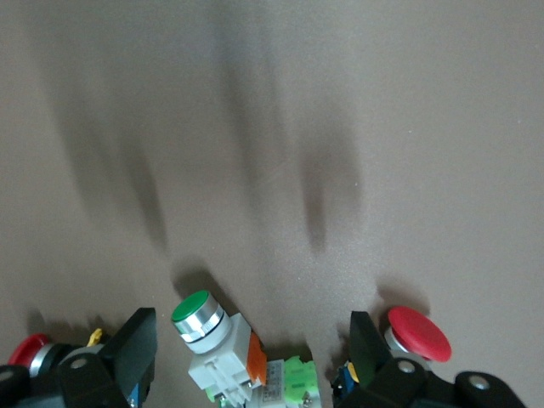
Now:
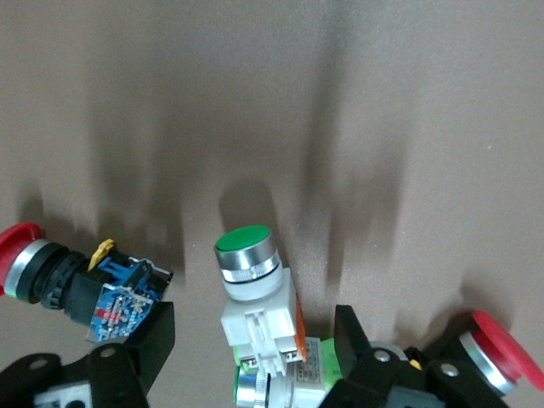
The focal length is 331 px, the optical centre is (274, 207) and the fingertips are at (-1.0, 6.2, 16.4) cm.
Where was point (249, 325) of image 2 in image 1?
[210, 371]
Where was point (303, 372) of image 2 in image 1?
[268, 393]
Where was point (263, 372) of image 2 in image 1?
[234, 402]
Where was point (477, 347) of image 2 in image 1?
[394, 339]
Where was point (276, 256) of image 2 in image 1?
[219, 309]
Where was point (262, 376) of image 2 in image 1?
[235, 404]
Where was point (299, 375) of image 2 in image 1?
[265, 396]
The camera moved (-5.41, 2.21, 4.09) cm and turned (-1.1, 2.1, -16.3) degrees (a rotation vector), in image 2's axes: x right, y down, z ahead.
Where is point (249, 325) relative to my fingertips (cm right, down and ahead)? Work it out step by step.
Same point in image 1: (210, 371)
Lens distortion: small
With the camera's turn undone = (210, 371) rotated by (1.1, -2.1, 16.3) degrees = (155, 339)
Disparity in x = 155 - 249 = -94 px
Pixels from centre = 155 - 274 = -119 px
Depth = (focal length · move right - pixels from centre · move ahead) / disparity = (331 · (-5.41) - (-119) · 4.09) / (-94) = (-1790.71 - (-486.71)) / (-94) = -1304 / (-94) = 13.9 cm
Right of the camera = (x - centre x) · depth / focal length = (249 - 274) · 13.9 / 331 = -1.0 cm
Down from the camera = (y - centre y) · depth / focal length = (325 - 207) · 13.9 / 331 = 5.0 cm
Offset = (right, down, depth) - fingertips = (-1.0, 5.0, 13.9) - (-1.0, 6.2, 16.4) = (0.0, -1.2, -2.5) cm
Between the fingers? maybe
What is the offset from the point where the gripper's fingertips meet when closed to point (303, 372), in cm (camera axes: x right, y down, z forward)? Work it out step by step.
Same point in image 1: (268, 393)
Lens distortion: small
With the camera's turn undone = (268, 393) rotated by (1.1, -2.1, 16.3) degrees = (205, 375)
Disparity in x = 205 - 303 = -98 px
Pixels from centre = 205 - 274 = -69 px
Depth = (focal length · move right - pixels from centre · move ahead) / disparity = (331 · (-5.41) - (-69) · 4.09) / (-98) = (-1790.71 - (-282.21)) / (-98) = -1508.5 / (-98) = 15.4 cm
Right of the camera = (x - centre x) · depth / focal length = (303 - 274) · 15.4 / 331 = 1.3 cm
Down from the camera = (y - centre y) · depth / focal length = (372 - 207) · 15.4 / 331 = 7.7 cm
Offset = (right, down, depth) - fingertips = (1.3, 7.7, 15.4) - (-1.0, 6.2, 16.4) = (2.3, 1.5, -1.0) cm
Between the fingers? maybe
